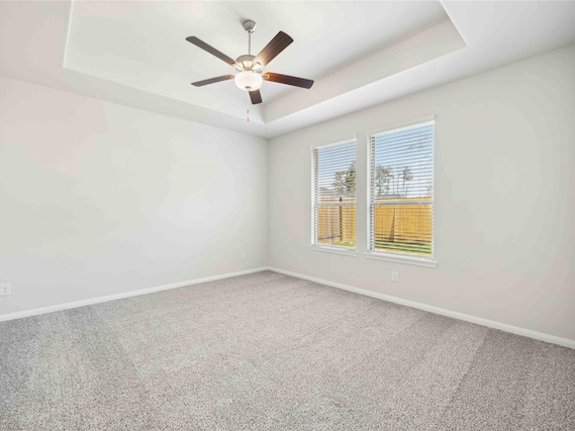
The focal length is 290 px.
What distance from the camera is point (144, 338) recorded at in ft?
8.38

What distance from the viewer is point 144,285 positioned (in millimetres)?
3930

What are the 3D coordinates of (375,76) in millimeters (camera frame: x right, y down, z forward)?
(937, -1502, 3116)

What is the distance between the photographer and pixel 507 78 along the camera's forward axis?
2.85 metres

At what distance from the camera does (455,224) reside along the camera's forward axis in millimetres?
3200

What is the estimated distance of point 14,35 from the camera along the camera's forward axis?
2.23 metres

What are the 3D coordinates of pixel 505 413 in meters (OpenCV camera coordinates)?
(1.27, 1.16, 1.73)

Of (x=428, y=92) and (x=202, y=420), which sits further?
(x=428, y=92)

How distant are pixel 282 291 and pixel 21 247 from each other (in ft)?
10.3

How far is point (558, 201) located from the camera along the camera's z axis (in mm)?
2617

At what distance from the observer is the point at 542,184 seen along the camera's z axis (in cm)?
269

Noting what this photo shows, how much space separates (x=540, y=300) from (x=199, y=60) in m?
4.13

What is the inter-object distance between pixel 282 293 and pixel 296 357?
174 cm

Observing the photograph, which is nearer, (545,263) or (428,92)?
(545,263)

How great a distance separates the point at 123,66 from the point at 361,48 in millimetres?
2588

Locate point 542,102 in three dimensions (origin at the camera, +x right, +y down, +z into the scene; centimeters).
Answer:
(229, -103, 269)

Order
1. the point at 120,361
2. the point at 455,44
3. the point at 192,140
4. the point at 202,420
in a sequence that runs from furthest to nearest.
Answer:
1. the point at 192,140
2. the point at 455,44
3. the point at 120,361
4. the point at 202,420

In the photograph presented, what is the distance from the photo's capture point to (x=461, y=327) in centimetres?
292

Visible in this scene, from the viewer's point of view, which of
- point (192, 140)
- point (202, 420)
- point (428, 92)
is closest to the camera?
point (202, 420)

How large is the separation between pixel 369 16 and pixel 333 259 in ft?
10.0

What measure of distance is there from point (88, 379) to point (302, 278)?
334 centimetres

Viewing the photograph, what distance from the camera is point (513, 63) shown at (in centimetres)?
281

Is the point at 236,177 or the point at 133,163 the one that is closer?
the point at 133,163
